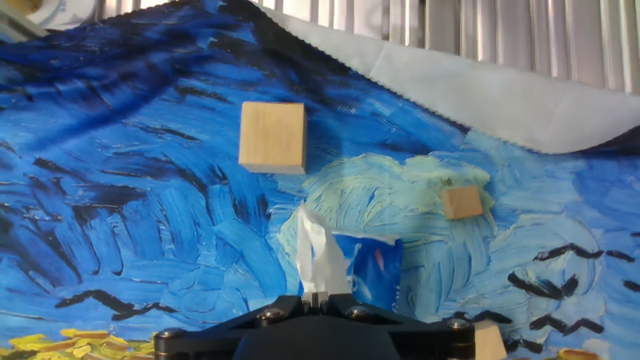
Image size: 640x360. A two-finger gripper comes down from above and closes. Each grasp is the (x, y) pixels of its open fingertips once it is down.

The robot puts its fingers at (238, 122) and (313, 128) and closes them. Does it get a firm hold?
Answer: Yes

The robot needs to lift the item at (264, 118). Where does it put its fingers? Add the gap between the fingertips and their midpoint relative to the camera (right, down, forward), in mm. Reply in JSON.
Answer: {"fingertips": [[234, 139], [315, 142]], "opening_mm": 80, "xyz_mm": [-48, -34, 447]}

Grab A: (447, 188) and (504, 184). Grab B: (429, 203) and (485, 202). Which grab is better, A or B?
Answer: B

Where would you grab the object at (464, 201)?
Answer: [[432, 208], [483, 198]]

